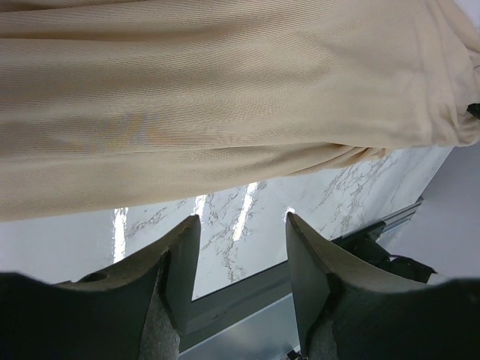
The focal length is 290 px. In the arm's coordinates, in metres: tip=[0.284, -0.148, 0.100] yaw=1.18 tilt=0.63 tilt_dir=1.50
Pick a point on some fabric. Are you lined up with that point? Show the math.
Fabric: at (136, 103)
Going straight down, the gripper lands at: (178, 151)
Gap right in the picture ≈ -0.019 m
Gap up in the picture ≈ 0.040 m
Picture right, in the arm's axes = (cos(yaw), sin(yaw)) = (cos(1.18), sin(1.18)) = (0.381, 0.925)
Picture up, in the arm's axes = (-sin(yaw), cos(yaw)) = (-0.925, 0.381)
Move = gap right * picture right + gap up * picture up = -0.019 * (0.381, 0.925) + 0.040 * (-0.925, 0.381) = (-0.044, -0.002) m
New position = tip + move = (0.284, -0.148) + (-0.044, -0.002) = (0.240, -0.150) m
Distance to move = sqrt((-0.044)^2 + (-0.002)^2) = 0.044 m
Lined up (within 0.02 m)? 0.044 >= 0.02, so no
